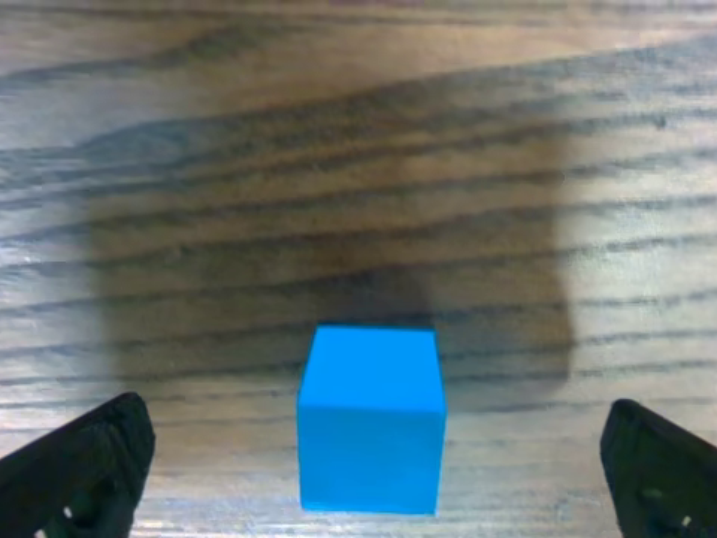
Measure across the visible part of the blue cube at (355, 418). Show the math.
Physical size ~ 2.5 cm
Edge pixels: (297, 417), (445, 422)
Size in the image = sqrt((445 - 297)**2 + (422 - 417)**2) = 148 px
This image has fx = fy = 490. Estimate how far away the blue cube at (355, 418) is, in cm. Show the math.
Distance = focal length * physical size / size in the image = 490 * 2.5 / 148 = 8.3 cm
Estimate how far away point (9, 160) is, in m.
0.091
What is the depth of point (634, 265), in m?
0.097
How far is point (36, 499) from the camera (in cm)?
6.8
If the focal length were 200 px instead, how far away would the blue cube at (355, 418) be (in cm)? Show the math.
Distance = focal length * physical size / size in the image = 200 * 2.5 / 148 = 3.4 cm
